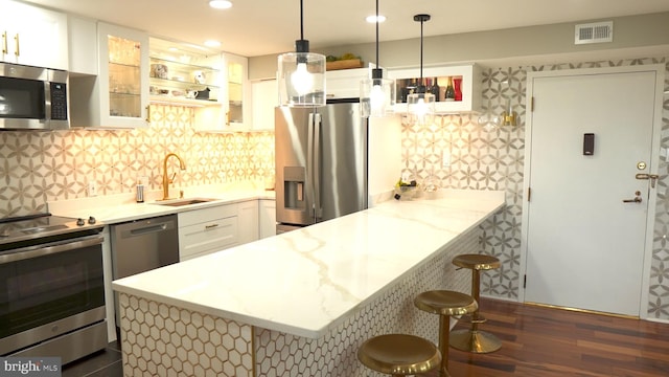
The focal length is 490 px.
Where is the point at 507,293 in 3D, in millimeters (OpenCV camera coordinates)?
(1599, 971, 4539)

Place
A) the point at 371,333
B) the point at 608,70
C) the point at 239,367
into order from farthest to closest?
the point at 608,70, the point at 371,333, the point at 239,367

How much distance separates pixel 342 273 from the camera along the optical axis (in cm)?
200

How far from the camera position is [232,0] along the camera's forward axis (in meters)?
3.08

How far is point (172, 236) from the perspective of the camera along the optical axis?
388cm

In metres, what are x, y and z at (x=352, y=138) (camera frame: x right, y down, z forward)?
(0.16, -0.43, 4.20)

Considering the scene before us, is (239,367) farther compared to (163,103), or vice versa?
(163,103)

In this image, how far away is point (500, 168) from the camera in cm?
447

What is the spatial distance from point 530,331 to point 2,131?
4060mm

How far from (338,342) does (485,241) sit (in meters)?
2.83

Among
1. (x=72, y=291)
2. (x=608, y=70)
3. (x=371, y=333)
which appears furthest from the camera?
(x=608, y=70)

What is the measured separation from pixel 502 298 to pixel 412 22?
2.62m

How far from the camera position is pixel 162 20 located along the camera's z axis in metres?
3.58

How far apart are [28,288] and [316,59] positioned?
7.41 feet

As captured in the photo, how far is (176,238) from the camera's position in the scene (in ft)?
12.8

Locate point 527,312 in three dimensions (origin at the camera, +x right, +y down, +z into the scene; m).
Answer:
(1.66, 1.06, 4.22)

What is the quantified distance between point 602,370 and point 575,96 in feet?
7.28

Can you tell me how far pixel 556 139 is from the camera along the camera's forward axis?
4258 millimetres

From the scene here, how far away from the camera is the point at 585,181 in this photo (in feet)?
13.7

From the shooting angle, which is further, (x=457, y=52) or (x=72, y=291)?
(x=457, y=52)

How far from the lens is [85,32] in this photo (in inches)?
136

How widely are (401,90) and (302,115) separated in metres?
0.92
